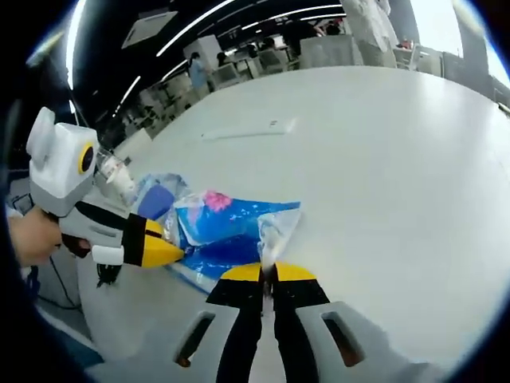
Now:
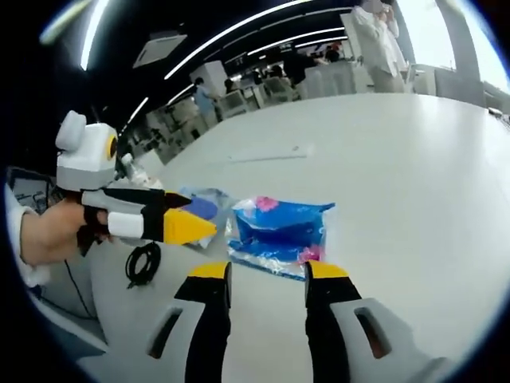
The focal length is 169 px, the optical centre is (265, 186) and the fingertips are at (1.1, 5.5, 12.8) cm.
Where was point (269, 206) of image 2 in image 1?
[220, 205]
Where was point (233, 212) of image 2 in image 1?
[176, 212]
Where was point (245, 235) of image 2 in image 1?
[186, 243]
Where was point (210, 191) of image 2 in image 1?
[172, 176]
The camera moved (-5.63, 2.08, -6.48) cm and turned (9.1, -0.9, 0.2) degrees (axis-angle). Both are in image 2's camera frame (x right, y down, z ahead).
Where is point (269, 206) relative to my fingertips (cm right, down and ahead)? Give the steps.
Same point in image 1: (220, 205)
Lens distortion: small
Without the rotation = (220, 205) rotated by (-9.1, 0.9, -0.2) degrees = (222, 233)
Parallax in x = 222 - 269 = -47 px
Pixels from centre = 222 - 265 = -43 px
Depth = (focal length * move right - pixels from centre * move ahead) / parallax = (169 * (-5.63) - (-43) * (-6.48)) / (-47) = (-951.47 - 278.64) / (-47) = -1230.11 / (-47) = 26.2 cm
Right of the camera = (x - centre x) * depth / focal length = (269 - 265) * 26.2 / 169 = 0.6 cm
Down from the camera = (y - centre y) * depth / focal length = (206 - 186) * 26.2 / 169 = 3.1 cm
Offset = (right, down, depth) - fingertips = (0.6, 3.1, 26.2) - (1.1, 5.5, 12.8) = (-0.5, -2.4, 13.4) cm
Is that point where the fingertips would close? no
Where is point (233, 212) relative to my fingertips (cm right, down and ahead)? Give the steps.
Same point in image 1: (176, 212)
Lens distortion: too large to triangulate
Depth by eye ≈ 23.2 cm
Right of the camera ≈ -4.5 cm
Down from the camera ≈ 3.7 cm
Offset = (right, down, depth) - fingertips = (-4.5, 3.7, 23.2) - (1.1, 5.5, 12.8) = (-5.6, -1.8, 10.4) cm
Is that point where the fingertips would close? no
